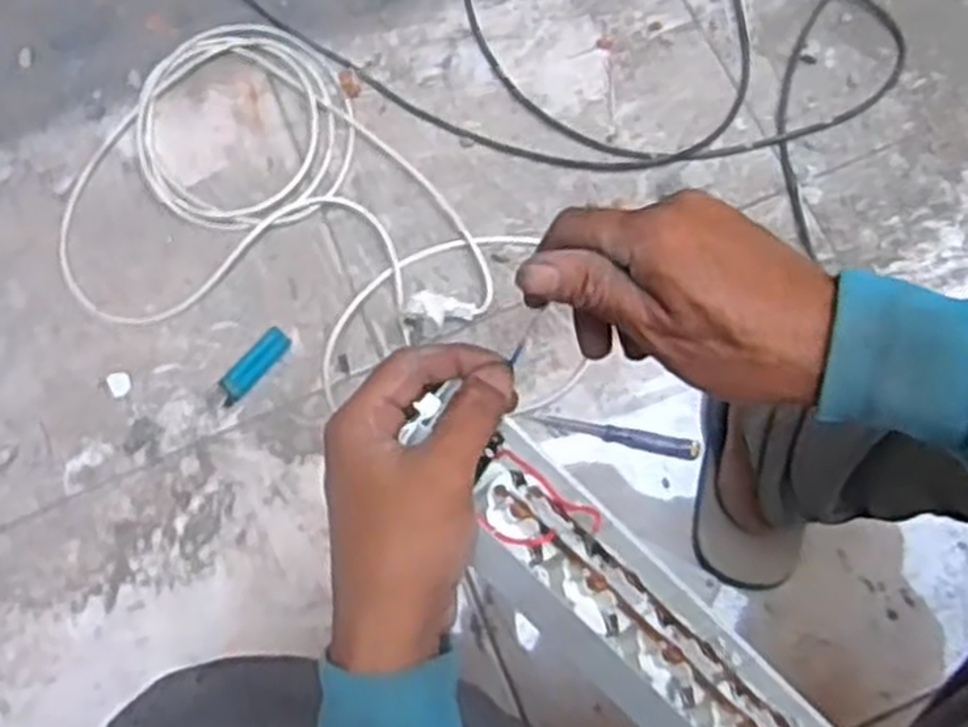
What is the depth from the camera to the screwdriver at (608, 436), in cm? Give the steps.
Opposite edges: (534, 418), (700, 453)
Physical size across the view ≈ 14.0 cm
Size in pixels = √((700 − 534)² + (453 − 418)²) = 170 px
Focal length ≈ 980 px
Distance = focal length × physical size / size in pixels = 980 × 14.0 / 170 = 80.7 cm
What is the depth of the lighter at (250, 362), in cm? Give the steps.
Opposite edges: (287, 333), (221, 401)
Physical size across the view ≈ 8.1 cm
Size in pixels = √((287 − 221)² + (401 − 333)²) = 95 px
Distance = focal length × physical size / size in pixels = 980 × 8.1 / 95 = 83.6 cm
